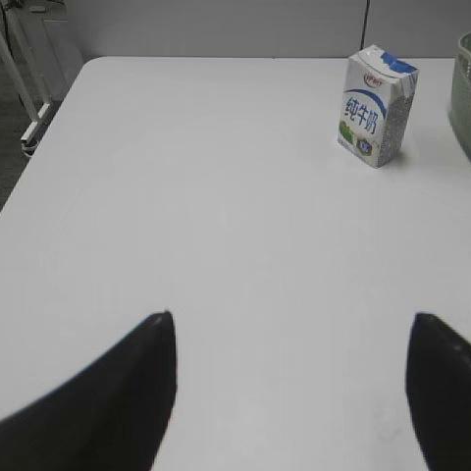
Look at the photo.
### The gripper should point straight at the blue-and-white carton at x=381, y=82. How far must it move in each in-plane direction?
89 mm to the right, then 35 mm up

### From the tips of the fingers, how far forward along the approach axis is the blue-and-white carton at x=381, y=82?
377 mm

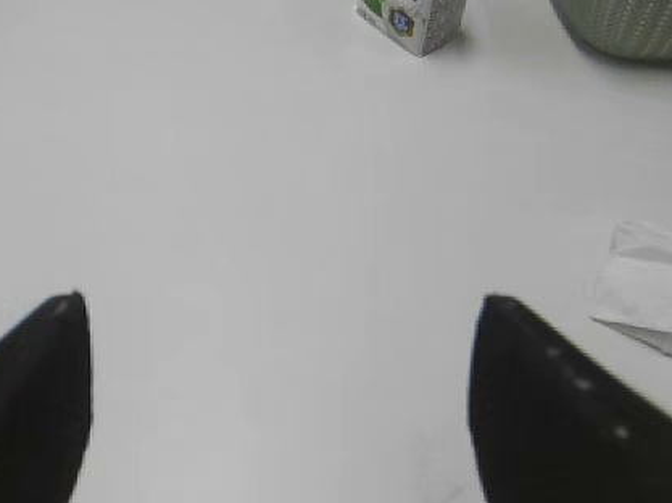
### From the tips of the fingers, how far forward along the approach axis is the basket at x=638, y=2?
368 mm

